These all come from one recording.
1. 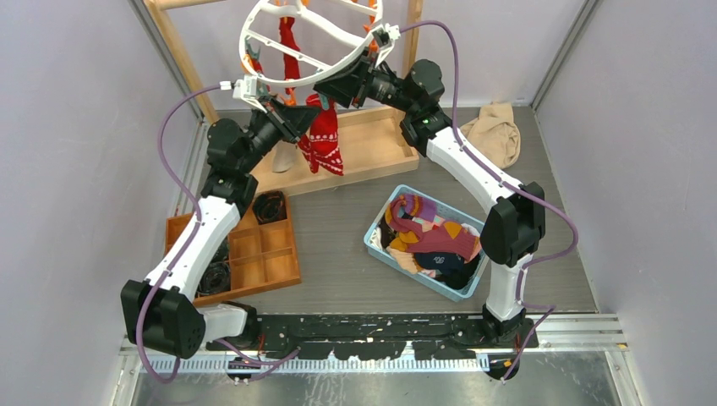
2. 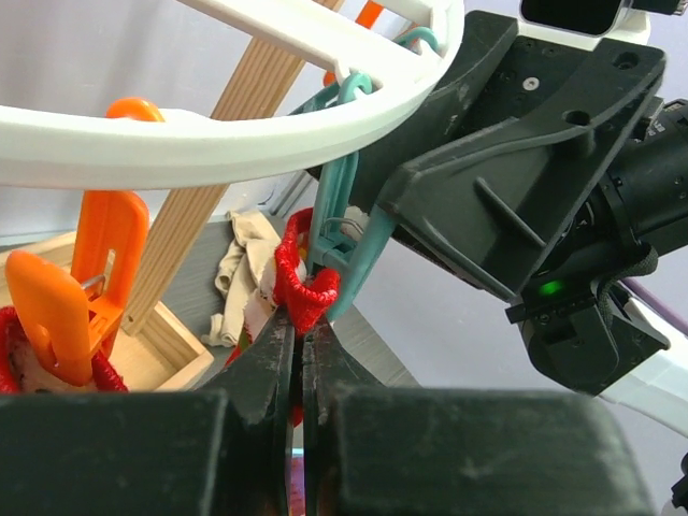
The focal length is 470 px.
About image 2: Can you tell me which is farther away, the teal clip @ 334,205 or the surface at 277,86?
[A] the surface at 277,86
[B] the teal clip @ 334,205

A

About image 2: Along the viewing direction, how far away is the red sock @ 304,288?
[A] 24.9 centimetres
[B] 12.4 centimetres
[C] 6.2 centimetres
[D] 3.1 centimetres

B

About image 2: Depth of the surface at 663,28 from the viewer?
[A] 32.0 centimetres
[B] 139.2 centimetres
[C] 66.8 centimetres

C

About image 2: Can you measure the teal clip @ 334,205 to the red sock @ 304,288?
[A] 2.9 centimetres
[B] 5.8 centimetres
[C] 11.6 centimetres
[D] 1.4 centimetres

A

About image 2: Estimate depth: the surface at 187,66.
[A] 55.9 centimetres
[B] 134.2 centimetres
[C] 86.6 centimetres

A

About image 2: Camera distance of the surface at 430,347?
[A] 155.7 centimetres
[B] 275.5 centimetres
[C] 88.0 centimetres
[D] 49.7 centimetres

C

